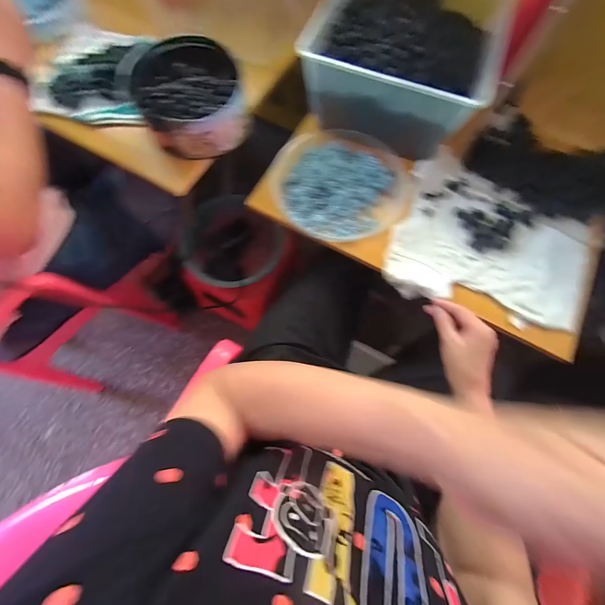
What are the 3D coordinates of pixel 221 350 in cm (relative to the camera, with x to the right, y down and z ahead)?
(-13.1, 7.8, 43.7)

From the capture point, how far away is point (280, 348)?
458mm

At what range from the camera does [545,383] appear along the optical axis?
72.3 cm

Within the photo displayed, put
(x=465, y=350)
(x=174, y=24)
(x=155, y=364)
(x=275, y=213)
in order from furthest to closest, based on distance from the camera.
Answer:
(x=155, y=364) > (x=174, y=24) > (x=275, y=213) > (x=465, y=350)

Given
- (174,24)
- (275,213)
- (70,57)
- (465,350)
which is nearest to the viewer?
(465,350)

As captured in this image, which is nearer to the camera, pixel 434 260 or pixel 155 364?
pixel 434 260

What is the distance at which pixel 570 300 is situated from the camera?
1.480 feet

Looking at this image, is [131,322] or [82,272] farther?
[131,322]

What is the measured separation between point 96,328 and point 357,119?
98.3cm

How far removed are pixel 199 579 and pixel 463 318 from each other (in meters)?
0.39

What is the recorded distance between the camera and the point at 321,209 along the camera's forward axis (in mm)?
487

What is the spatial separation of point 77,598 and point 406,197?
1.878 ft

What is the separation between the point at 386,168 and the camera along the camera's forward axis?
1.605 feet

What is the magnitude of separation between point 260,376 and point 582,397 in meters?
0.81

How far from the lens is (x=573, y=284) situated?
1.478 ft

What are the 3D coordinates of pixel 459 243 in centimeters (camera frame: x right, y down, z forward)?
(28.2, -10.5, 48.3)

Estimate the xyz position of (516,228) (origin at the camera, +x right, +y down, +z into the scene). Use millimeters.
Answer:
(386, -132, 485)

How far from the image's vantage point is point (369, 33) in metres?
0.46

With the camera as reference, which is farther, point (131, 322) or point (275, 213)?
point (131, 322)

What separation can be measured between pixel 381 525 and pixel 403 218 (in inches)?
17.50

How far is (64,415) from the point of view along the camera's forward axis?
0.84 m

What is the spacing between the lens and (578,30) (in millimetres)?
481

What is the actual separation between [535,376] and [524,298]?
46.1 centimetres
